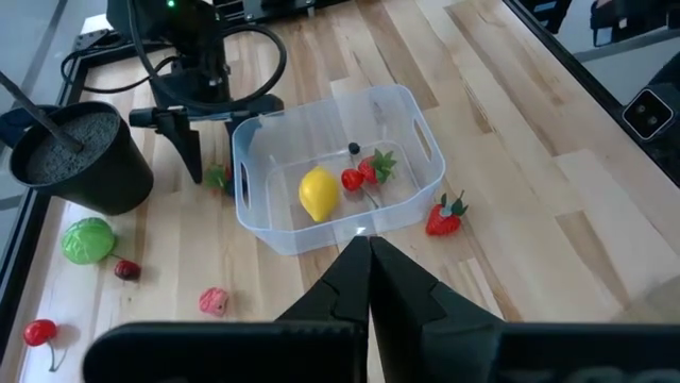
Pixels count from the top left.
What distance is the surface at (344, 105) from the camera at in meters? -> 0.461 m.
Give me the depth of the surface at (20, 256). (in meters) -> 0.395 m.
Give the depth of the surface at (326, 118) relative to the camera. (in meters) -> 0.458 m.
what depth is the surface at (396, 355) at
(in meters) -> 0.074 m.
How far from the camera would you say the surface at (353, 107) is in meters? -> 0.463 m.
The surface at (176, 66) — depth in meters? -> 0.378 m.
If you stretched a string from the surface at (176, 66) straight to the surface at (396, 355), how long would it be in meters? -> 0.402 m.
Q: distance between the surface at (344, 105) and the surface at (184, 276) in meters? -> 0.284 m.
